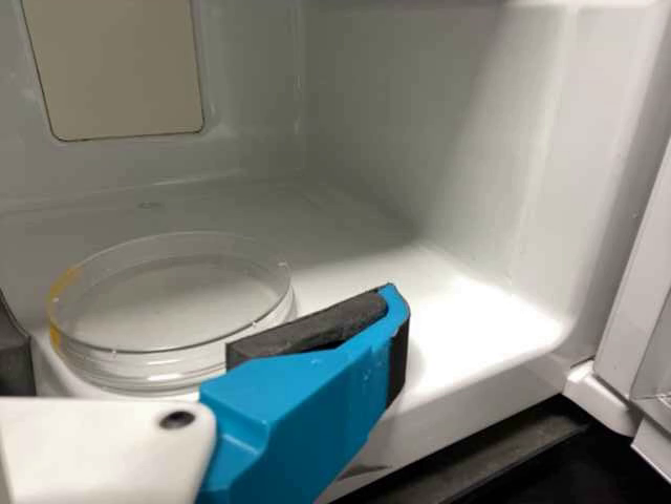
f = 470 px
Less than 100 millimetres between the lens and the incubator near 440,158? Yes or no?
No
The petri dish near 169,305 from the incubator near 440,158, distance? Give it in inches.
6.2 inches
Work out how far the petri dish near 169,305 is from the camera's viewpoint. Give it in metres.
0.221 metres
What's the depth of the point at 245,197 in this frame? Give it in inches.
14.0 inches
